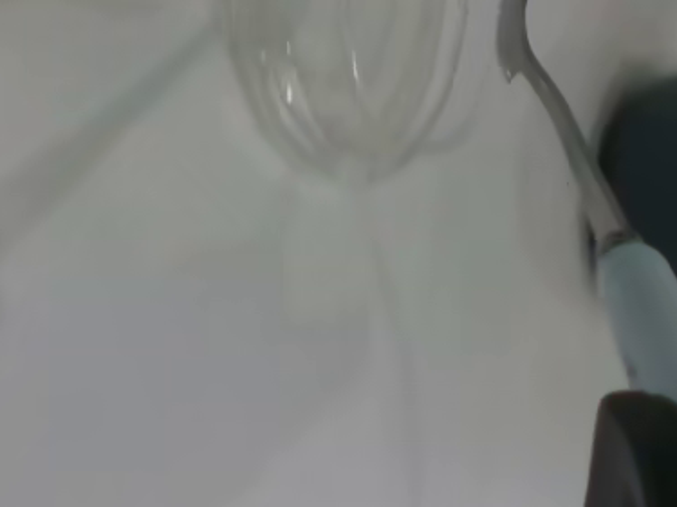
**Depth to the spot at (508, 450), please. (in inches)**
14.6

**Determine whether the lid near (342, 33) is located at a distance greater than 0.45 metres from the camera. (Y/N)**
N

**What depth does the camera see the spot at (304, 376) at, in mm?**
273

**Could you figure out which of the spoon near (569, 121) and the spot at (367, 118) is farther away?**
spoon near (569, 121)

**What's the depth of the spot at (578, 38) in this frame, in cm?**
37.8

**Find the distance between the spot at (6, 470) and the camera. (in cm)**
20.3

